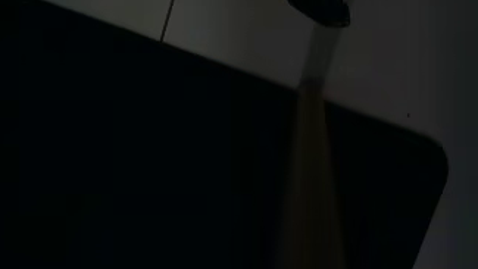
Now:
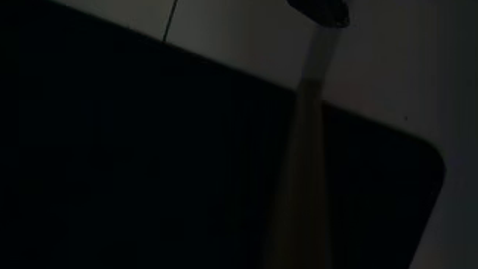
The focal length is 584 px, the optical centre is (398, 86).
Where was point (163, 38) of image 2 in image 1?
[161, 38]
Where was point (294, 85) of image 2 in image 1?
[295, 85]
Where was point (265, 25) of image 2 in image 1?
[264, 24]
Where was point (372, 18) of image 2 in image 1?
[373, 15]
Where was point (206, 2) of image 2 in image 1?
[204, 1]
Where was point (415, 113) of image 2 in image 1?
[418, 110]
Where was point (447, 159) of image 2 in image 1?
[451, 156]
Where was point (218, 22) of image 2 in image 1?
[216, 21]
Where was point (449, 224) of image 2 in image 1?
[453, 221]
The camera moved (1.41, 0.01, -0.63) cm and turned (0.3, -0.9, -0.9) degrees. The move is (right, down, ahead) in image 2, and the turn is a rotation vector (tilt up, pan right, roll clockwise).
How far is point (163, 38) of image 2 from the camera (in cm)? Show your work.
Match in image 1: (161, 38)
Lens distortion: small
Without the rotation = (161, 38) rotated by (-0.3, 0.9, 0.9) degrees = (172, 38)
Disparity in x = 172 − 163 = 9 px, too small to triangulate
Estimated depth ≈ 72.6 cm
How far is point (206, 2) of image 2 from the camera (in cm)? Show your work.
Match in image 1: (204, 1)
Lens distortion: small
Without the rotation = (204, 1) rotated by (-0.3, 0.9, 0.9) degrees = (216, 2)
Disparity in x = 216 − 206 = 10 px
Pixels from centre = 216 − 398 = -182 px
Depth = (focal length × move right − pixels from centre × move ahead) ÷ disparity = (584 × 1.41 − (-182) × (-0.63)) ÷ 10 = (823.44 − 114.66) ÷ 10 = 708.78 ÷ 10 = 70.9 cm
